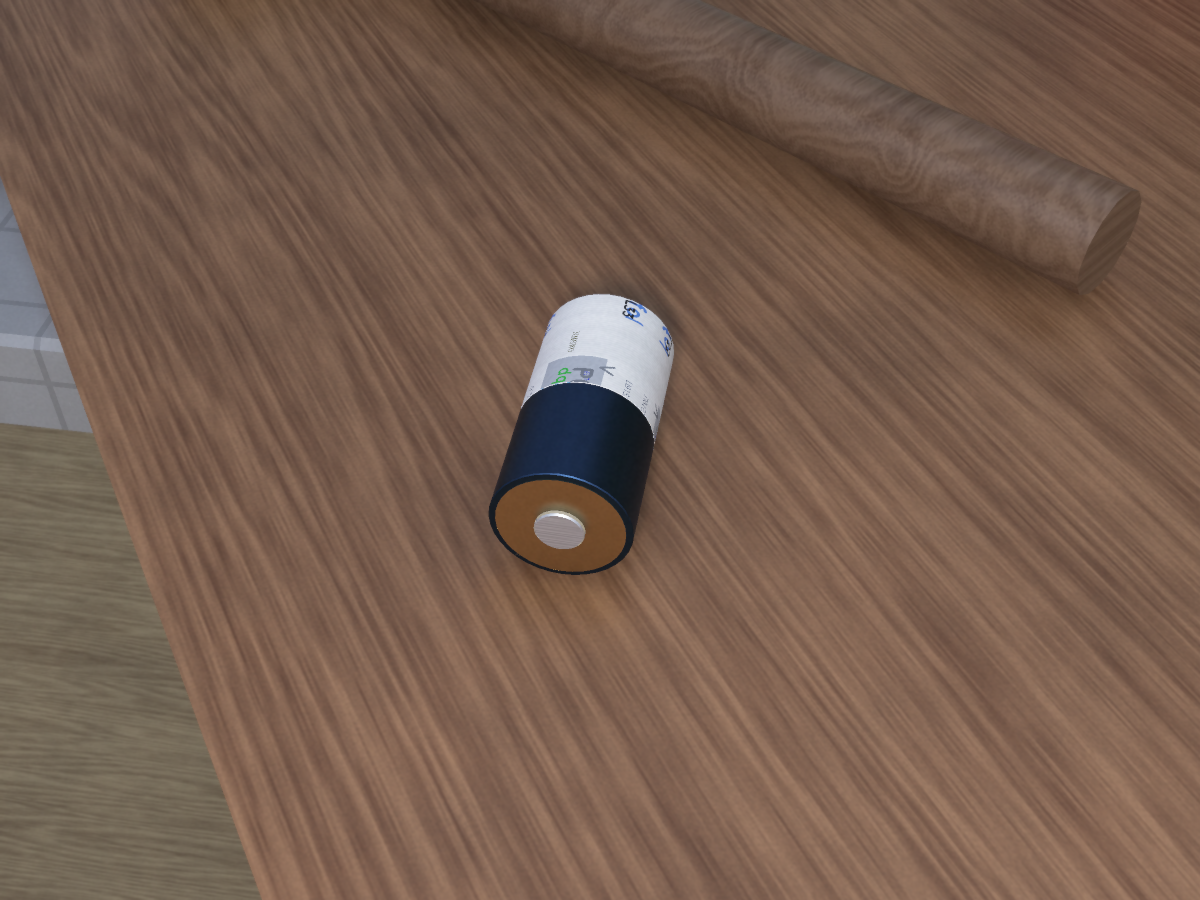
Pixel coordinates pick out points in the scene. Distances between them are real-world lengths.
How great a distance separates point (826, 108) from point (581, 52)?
83mm

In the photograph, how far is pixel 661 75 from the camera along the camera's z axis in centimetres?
36.1

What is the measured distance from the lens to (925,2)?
1.355 ft

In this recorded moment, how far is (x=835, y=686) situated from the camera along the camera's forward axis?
0.240 meters

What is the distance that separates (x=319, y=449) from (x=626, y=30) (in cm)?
14.9

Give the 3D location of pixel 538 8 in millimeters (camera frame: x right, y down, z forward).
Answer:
(-16, -118, 381)

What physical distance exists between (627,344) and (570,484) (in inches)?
1.47

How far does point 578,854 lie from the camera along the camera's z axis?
218 millimetres

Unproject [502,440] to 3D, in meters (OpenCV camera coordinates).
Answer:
(-0.019, -0.002, 0.282)

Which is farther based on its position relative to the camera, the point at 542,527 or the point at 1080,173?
the point at 1080,173

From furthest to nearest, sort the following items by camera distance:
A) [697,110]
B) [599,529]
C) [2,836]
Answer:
[2,836]
[697,110]
[599,529]

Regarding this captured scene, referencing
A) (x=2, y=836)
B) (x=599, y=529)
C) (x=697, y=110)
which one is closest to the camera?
(x=599, y=529)

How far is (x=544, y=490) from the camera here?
0.795 ft

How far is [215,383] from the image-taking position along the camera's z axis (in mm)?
294

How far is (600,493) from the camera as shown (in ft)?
0.790

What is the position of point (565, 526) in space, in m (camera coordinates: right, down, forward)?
(-0.006, 0.013, 0.246)

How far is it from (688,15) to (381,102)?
0.083m

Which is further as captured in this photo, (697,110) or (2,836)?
(2,836)

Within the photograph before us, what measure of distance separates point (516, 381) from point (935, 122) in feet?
0.371

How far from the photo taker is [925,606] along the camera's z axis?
253 millimetres

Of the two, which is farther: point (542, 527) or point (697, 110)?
point (697, 110)

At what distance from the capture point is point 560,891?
21.3 cm

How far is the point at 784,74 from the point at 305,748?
0.198 meters
